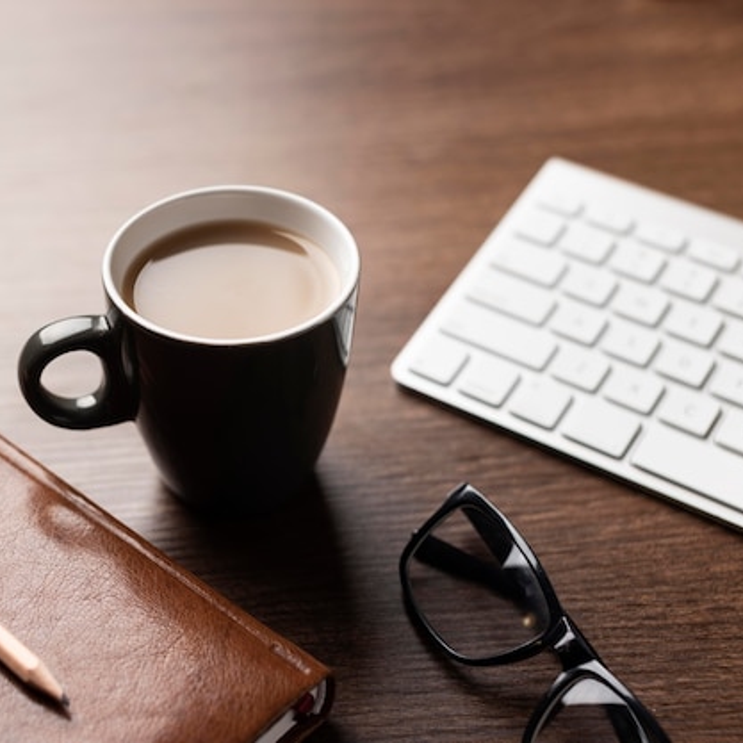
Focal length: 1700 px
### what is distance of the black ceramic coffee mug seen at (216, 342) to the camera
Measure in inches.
about 19.4 inches

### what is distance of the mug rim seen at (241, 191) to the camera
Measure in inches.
about 21.6 inches

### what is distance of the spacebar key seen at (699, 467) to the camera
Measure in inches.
about 21.7 inches

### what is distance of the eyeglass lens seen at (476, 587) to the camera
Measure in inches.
about 21.0 inches

